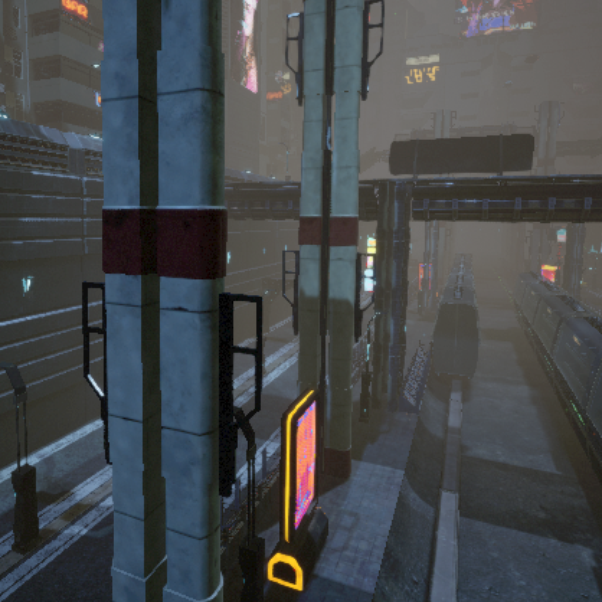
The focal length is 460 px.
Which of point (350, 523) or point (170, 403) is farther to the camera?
point (350, 523)

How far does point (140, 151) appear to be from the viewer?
7119mm

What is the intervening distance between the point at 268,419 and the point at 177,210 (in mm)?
18378

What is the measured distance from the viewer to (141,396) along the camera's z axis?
781 cm

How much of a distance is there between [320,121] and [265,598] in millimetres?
15169

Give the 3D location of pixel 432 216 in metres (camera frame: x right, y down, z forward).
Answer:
(6.54, -4.34, 23.57)

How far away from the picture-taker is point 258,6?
59.7m

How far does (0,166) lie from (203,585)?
16.7 m

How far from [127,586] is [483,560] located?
12.6 metres

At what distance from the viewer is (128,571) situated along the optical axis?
857cm

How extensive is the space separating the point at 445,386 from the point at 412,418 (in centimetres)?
871

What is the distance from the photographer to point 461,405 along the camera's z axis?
29166mm

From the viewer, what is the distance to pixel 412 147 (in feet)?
92.1

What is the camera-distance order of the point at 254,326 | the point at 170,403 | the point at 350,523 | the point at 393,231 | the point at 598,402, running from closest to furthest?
the point at 170,403
the point at 350,523
the point at 598,402
the point at 393,231
the point at 254,326

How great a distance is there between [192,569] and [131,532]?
4.27 feet

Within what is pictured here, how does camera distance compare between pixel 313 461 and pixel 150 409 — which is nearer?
pixel 150 409

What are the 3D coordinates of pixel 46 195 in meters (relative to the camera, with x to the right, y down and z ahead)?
(-10.98, -4.58, 18.68)

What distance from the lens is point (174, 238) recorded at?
7.08m

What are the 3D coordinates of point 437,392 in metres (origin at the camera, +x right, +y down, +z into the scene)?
(8.51, 5.67, 30.81)

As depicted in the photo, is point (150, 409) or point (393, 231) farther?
point (393, 231)

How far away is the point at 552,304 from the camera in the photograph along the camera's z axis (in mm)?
35419

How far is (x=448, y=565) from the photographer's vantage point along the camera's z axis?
15218mm

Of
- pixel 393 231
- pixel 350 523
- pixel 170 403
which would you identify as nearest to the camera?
pixel 170 403
